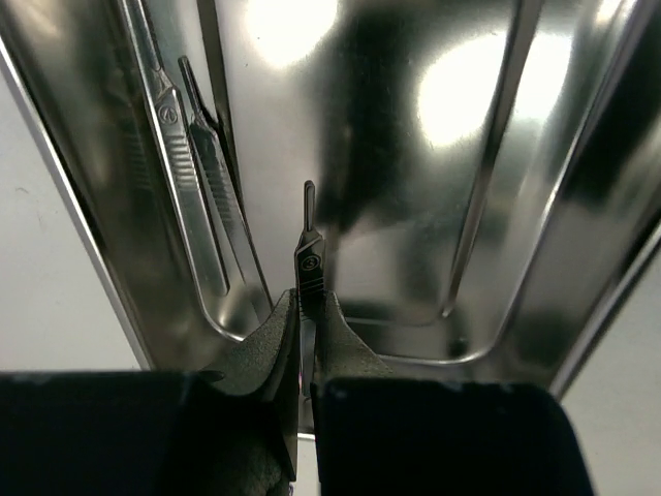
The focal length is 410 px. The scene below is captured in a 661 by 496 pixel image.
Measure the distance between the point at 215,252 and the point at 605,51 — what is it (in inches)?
6.20

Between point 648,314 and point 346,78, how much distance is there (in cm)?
16.0

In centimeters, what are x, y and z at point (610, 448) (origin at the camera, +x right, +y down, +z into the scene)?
(16.8, 11.7, 23.9)

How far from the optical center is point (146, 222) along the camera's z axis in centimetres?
16.0

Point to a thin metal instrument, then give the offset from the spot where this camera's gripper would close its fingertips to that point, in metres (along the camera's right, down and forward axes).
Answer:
[309,253], offset (-0.001, -0.017, -0.023)

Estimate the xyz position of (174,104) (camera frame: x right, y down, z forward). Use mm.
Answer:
(-54, -52, 141)

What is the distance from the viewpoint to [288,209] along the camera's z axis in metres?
0.16

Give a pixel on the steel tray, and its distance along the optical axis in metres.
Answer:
[434,207], 0.153 metres

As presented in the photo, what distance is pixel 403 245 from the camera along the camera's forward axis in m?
0.17

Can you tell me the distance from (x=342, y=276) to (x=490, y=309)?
68 mm

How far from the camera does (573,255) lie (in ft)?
0.45

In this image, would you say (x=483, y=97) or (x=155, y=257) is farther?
(x=155, y=257)

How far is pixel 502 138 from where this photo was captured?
0.438ft

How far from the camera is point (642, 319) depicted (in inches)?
6.83

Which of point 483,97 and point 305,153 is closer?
point 483,97

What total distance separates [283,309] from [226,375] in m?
0.05

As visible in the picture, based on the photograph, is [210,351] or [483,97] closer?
[483,97]

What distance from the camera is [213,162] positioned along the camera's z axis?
15.4cm

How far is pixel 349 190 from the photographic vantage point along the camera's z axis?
15.4cm
